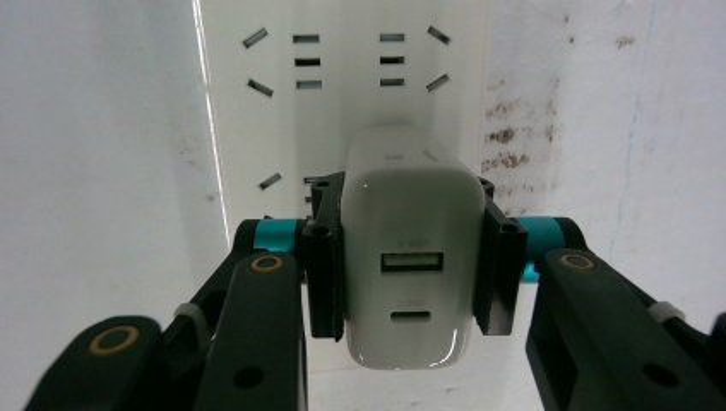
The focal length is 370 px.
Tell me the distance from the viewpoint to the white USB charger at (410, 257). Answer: 0.083 meters
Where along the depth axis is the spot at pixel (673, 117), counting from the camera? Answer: 0.161 meters
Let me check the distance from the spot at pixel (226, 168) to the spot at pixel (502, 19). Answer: 0.114 meters
